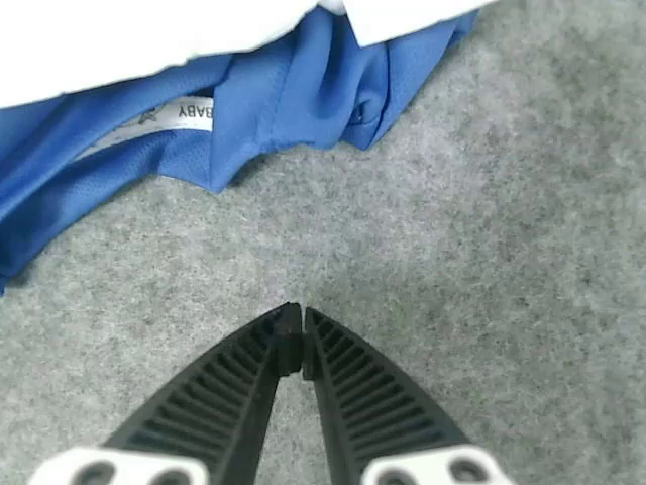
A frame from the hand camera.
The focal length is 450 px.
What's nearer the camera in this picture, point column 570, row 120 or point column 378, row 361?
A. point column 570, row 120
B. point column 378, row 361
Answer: B. point column 378, row 361
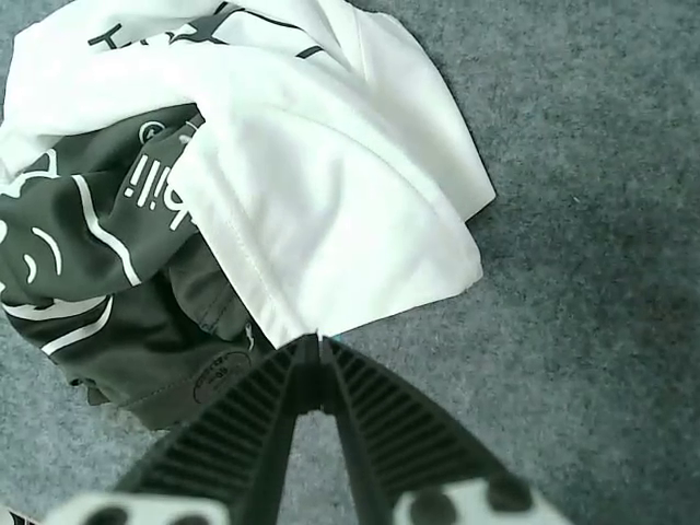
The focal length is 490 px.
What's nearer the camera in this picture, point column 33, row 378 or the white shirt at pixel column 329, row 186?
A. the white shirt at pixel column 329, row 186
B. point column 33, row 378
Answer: A. the white shirt at pixel column 329, row 186
